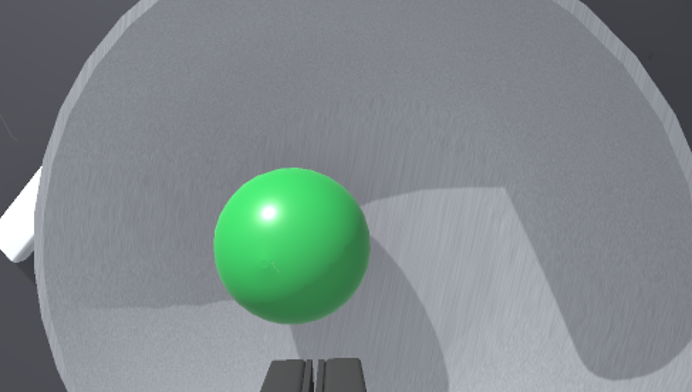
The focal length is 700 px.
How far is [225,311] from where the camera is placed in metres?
0.221

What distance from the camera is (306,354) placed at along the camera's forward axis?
220 millimetres

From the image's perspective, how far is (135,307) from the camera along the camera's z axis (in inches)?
8.29

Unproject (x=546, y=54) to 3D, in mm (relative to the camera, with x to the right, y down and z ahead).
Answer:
(47, -33, 166)

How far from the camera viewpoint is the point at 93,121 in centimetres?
18.9

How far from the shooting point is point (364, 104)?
20.3 cm

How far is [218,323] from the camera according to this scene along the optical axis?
220 millimetres

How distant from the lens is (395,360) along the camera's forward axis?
21.3 cm

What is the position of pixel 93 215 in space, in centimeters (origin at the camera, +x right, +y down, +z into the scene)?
(-7.2, 0.5, 20.0)

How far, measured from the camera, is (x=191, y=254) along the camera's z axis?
21.8 cm
